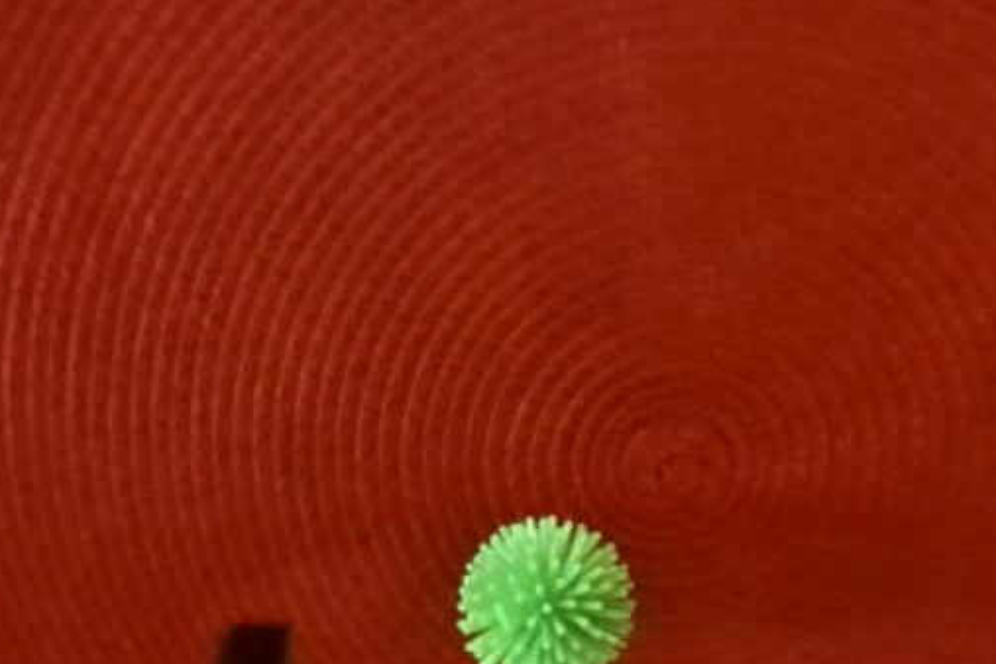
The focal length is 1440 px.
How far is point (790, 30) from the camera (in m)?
0.294
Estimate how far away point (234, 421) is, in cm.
33.1
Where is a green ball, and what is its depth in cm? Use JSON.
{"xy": [545, 578], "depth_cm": 31.0}
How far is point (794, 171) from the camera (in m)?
0.305
